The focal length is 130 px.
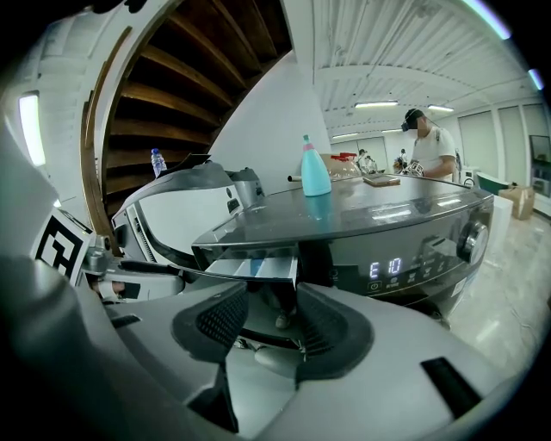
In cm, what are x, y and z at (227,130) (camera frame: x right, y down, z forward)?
(-60.1, -110.3, 140.3)

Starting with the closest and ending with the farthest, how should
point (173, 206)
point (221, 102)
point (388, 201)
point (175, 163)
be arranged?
point (388, 201)
point (173, 206)
point (221, 102)
point (175, 163)

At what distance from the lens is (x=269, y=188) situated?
5.252ft

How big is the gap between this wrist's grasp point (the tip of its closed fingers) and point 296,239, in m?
0.055

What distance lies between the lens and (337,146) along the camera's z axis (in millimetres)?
5193

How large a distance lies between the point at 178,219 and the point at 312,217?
448 millimetres

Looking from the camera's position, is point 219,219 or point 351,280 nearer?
point 351,280

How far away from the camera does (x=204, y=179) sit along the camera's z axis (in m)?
0.475

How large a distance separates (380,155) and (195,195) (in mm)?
7448

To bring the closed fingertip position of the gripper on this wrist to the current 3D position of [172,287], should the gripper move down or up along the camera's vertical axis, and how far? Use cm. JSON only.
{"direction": "down", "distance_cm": 3.2}

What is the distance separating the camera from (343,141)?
4942 mm

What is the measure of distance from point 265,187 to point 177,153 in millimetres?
1168

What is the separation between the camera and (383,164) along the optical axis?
491.9 cm

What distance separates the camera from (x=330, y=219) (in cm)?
16.9

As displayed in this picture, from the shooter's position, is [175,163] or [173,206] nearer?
[173,206]

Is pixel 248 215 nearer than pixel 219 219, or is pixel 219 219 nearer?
pixel 248 215

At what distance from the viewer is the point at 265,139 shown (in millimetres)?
1416

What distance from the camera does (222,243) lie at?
185 millimetres

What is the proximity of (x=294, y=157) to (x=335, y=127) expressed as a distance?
4.179 metres

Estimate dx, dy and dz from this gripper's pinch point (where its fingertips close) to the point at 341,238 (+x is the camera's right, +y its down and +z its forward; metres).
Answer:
(0.076, -0.032, 0.020)

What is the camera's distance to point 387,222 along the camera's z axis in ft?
0.377

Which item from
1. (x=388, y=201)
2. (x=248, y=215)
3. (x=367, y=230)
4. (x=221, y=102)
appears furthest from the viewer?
(x=221, y=102)

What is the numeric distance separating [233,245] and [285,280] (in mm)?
96

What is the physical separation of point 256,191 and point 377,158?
6.697 meters

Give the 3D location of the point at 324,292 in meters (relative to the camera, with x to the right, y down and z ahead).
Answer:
(0.036, 0.055, 0.085)

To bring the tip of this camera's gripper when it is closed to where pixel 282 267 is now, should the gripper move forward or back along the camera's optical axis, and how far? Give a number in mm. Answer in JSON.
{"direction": "forward", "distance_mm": 40}

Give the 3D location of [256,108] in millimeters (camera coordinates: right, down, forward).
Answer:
(-221, -1323, 1280)
